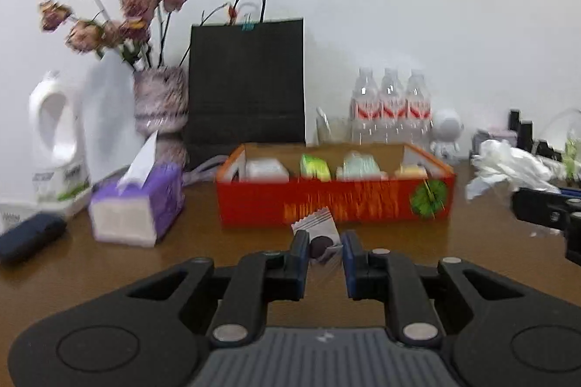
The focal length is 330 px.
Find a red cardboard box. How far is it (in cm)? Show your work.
Location: (246, 203)
Edge pixels: (216, 185), (454, 182)
Size in pixels = √((454 - 216)² + (185 - 182)²) = 238 px
Real size ≈ 31.9 cm
Depth = focal length · real size / size in pixels = 330 · 31.9 / 238 = 44.2 cm
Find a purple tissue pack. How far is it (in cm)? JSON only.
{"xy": [133, 215], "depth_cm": 35.0}
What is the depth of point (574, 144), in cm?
61.2
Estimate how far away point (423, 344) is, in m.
0.056
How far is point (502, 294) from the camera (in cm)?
7.4
